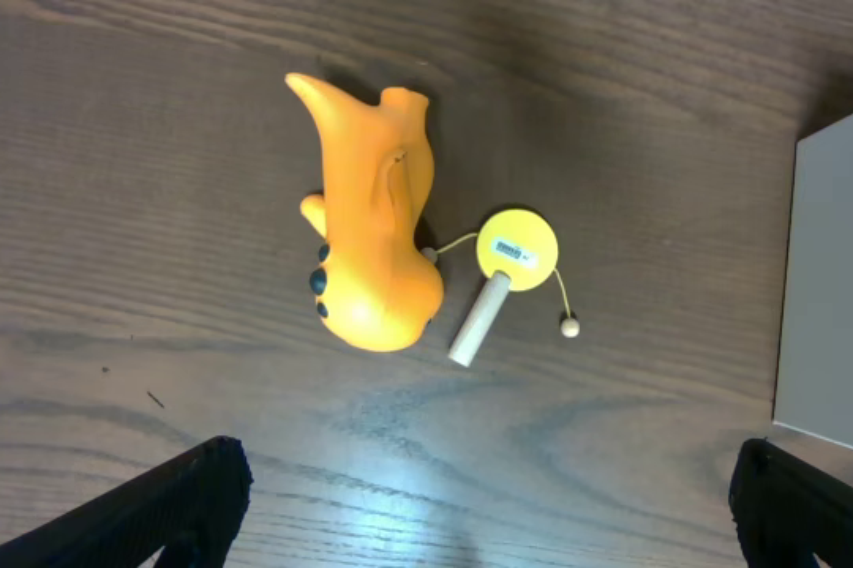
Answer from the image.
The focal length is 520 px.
(1) How far is the orange toy animal at pixel <375, 281> laterally from where the fingertips are? Use a full sentence.
Solution: Lining my fingers up with the orange toy animal at pixel <375, 281> takes a sideways move of 0.052 m left.
(2) the depth at the orange toy animal at pixel <375, 281>? Use a full sentence.
Solution: The z-distance from the camera to the orange toy animal at pixel <375, 281> is 0.252 m.
